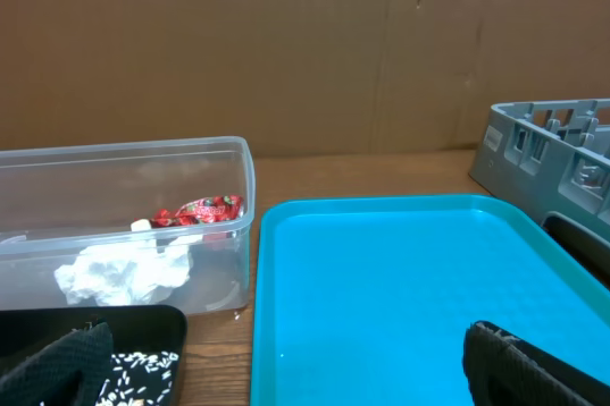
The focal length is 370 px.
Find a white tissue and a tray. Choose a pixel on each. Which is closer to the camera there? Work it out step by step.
White tissue: pixel (118, 272), depth ~ 27.8 cm
Tray: pixel (387, 270), depth ~ 36.5 cm
Compare the depths: 27.8 < 36.5
Closer to the camera: white tissue
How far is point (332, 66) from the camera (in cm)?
55.0
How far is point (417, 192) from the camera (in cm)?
51.2
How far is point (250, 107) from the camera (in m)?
0.580
